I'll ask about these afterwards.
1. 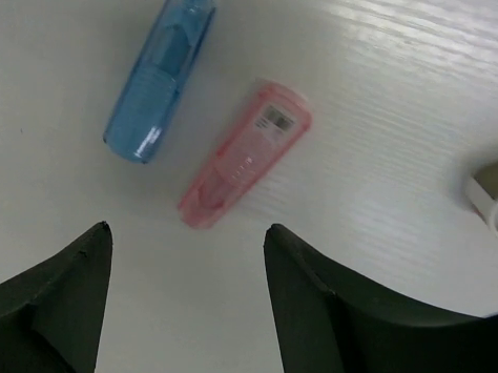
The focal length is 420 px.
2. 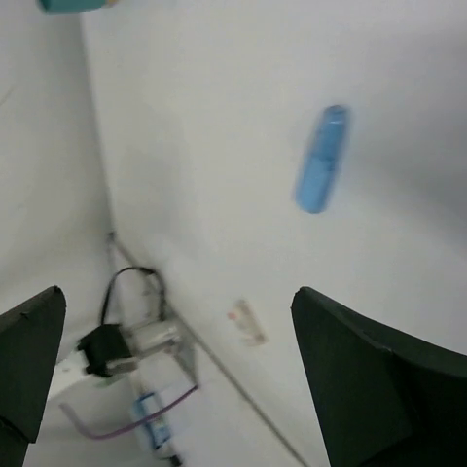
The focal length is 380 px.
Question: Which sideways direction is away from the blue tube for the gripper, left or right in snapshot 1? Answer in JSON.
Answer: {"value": "right"}

